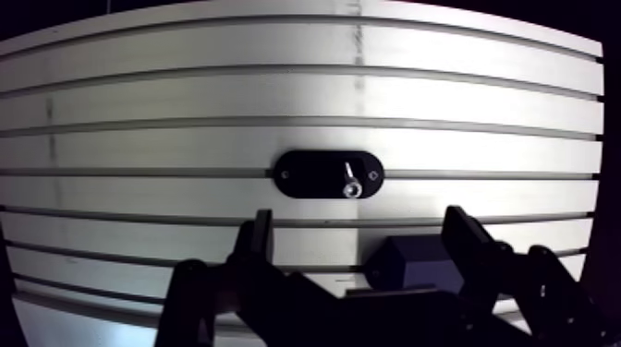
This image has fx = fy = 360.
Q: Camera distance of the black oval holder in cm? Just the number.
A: 33.0
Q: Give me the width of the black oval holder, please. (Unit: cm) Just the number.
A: 4.5
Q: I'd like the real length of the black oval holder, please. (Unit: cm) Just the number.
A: 10.9
